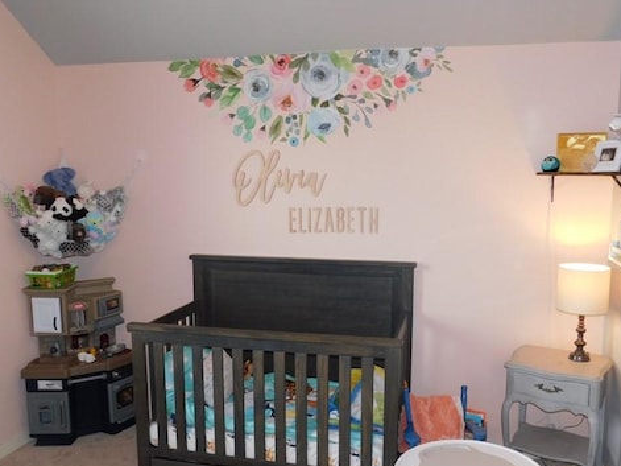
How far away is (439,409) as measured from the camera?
2787 millimetres

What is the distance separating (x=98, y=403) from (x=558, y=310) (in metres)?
2.45

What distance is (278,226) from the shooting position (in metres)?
3.20

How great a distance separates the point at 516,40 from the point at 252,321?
1.98m

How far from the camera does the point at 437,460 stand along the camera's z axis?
212 cm

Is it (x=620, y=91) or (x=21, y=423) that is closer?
(x=620, y=91)

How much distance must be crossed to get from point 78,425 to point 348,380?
1.63 metres

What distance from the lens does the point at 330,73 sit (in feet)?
9.97

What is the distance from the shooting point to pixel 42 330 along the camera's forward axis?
3.14 m

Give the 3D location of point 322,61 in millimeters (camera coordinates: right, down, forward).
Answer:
(64, -885, 3041)

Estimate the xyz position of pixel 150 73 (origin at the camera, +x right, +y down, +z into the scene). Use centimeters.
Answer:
(-88, -88, 328)

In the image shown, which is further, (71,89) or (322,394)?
(71,89)

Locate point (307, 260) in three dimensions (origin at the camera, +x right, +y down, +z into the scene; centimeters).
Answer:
(-1, 15, 314)

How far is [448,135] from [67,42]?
2.08 m

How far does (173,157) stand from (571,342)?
2.35 m

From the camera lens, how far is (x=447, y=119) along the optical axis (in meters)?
2.92

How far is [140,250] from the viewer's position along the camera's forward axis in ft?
11.2

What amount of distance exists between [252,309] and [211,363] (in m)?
0.50

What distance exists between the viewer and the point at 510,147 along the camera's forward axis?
112 inches

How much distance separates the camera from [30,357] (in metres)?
3.26
